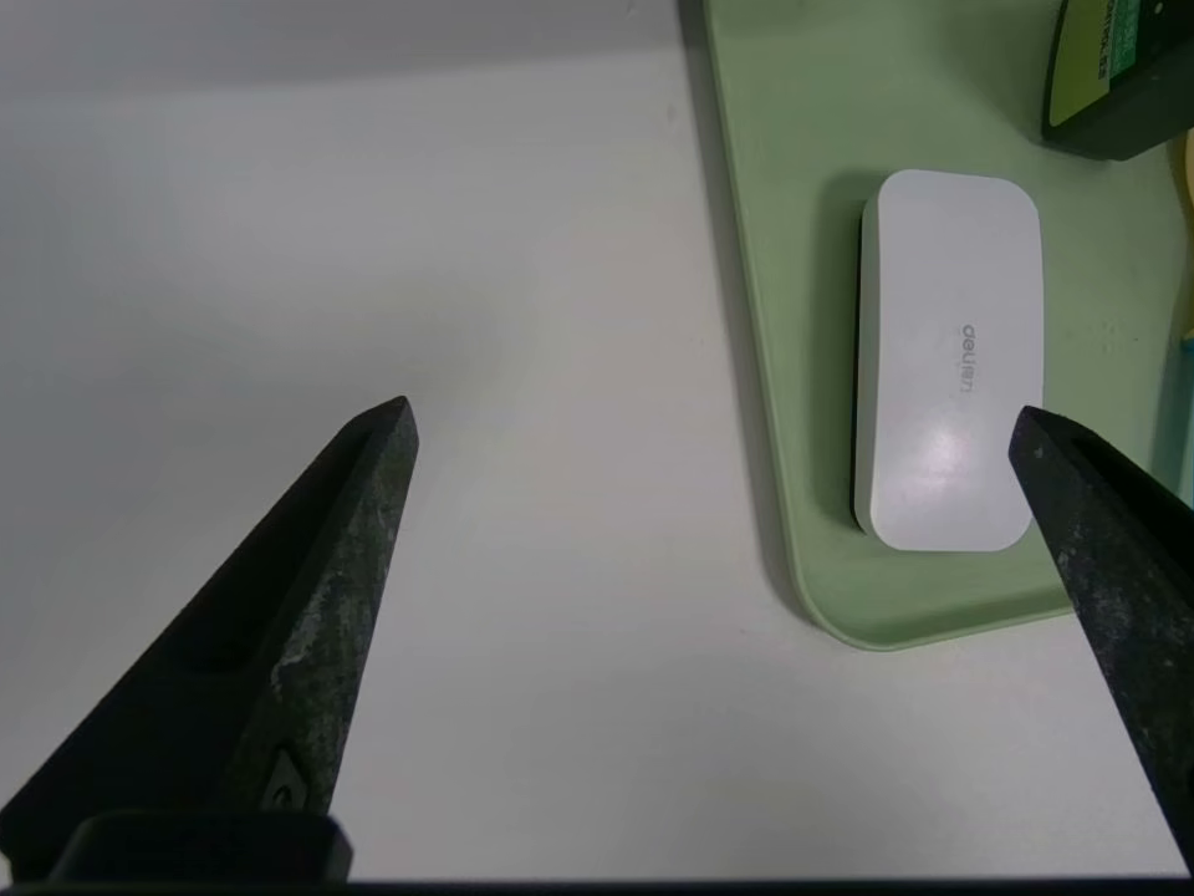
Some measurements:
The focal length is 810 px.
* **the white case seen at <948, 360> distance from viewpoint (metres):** 0.264
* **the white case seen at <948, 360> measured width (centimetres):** 6.3
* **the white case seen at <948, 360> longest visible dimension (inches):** 5.1
